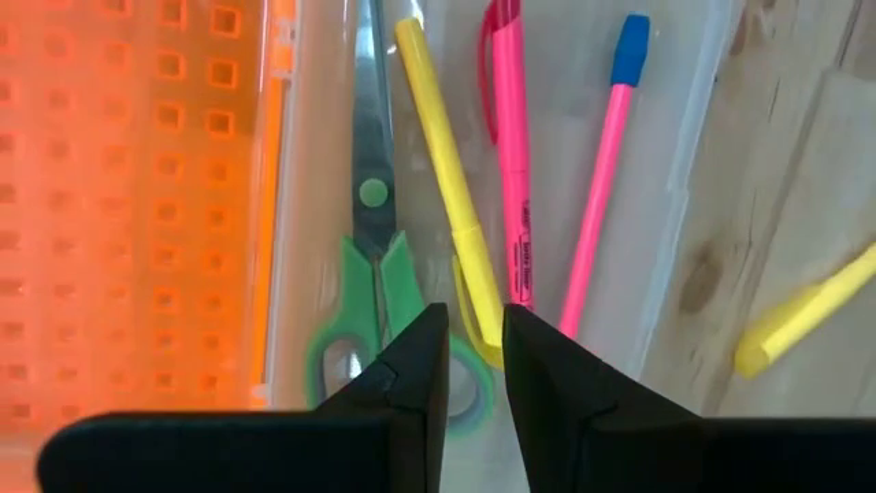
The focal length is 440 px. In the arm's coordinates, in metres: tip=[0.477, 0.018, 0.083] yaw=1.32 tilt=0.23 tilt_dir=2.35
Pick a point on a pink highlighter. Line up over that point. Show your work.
Pink highlighter: pixel (507, 152)
Going straight down, the gripper lands at: (446, 273)
Offset right in the image ~ 0.022 m
Offset up in the image ~ 0.047 m
Image right, in the arm's axes = (cos(yaw), sin(yaw)) = (cos(1.32), sin(1.32)) = (0.248, 0.969)
Image up, in the arm's axes = (-sin(yaw), cos(yaw)) = (-0.969, 0.248)
Move = offset right * image right + offset up * image up = 0.022 * (0.248, 0.969) + 0.047 * (-0.969, 0.248) = (-0.040, 0.033) m
Goal = tip + move = (0.477, 0.018) + (-0.040, 0.033) = (0.437, 0.051) m
Length of the move = sqrt((-0.040)**2 + 0.033**2) = 0.052 m
Already lined up (within 0.02 m)? 0.052 >= 0.02, so no
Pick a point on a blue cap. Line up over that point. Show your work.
Blue cap: pixel (630, 51)
Going straight down, the gripper lands at: (446, 273)
Offset right in the image ~ 0.067 m
Offset up in the image ~ 0.083 m
Image right, in the arm's axes = (cos(yaw), sin(yaw)) = (cos(1.32), sin(1.32)) = (0.248, 0.969)
Image up, in the arm's axes = (-sin(yaw), cos(yaw)) = (-0.969, 0.248)
Move = offset right * image right + offset up * image up = 0.067 * (0.248, 0.969) + 0.083 * (-0.969, 0.248) = (-0.064, 0.086) m
Goal = tip + move = (0.477, 0.018) + (-0.064, 0.086) = (0.413, 0.104) m
Length of the move = sqrt((-0.064)**2 + 0.086**2) = 0.107 m
Already lined up (within 0.02 m)? 0.107 >= 0.02, so no
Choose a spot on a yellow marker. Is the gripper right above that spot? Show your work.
Yellow marker: pixel (448, 185)
Going straight down, the gripper lands at: (446, 273)
Offset right in the image ~ 0.000 m
Offset up in the image ~ 0.034 m
Image right, in the arm's axes = (cos(yaw), sin(yaw)) = (cos(1.32), sin(1.32)) = (0.248, 0.969)
Image up, in the arm's axes = (-sin(yaw), cos(yaw)) = (-0.969, 0.248)
Move = offset right * image right + offset up * image up = 0.000 * (0.248, 0.969) + 0.034 * (-0.969, 0.248) = (-0.033, 0.008) m
Goal = tip + move = (0.477, 0.018) + (-0.033, 0.008) = (0.444, 0.026) m
Length of the move = sqrt((-0.033)**2 + 0.008**2) = 0.034 m
Lined up (within 0.02 m)? 0.034 >= 0.02, so no
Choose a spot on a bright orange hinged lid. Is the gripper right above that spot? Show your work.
Bright orange hinged lid: pixel (130, 193)
Going straight down, the gripper lands at: (446, 273)
Offset right in the image ~ -0.114 m
Offset up in the image ~ 0.032 m
Image right, in the arm's axes = (cos(yaw), sin(yaw)) = (cos(1.32), sin(1.32)) = (0.248, 0.969)
Image up, in the arm's axes = (-sin(yaw), cos(yaw)) = (-0.969, 0.248)
Move = offset right * image right + offset up * image up = -0.114 * (0.248, 0.969) + 0.032 * (-0.969, 0.248) = (-0.059, -0.103) m
Goal = tip + move = (0.477, 0.018) + (-0.059, -0.103) = (0.418, -0.085) m
Length of the move = sqrt((-0.059)**2 + (-0.103)**2) = 0.119 m
Lined up (within 0.02 m)? 0.119 >= 0.02, so no
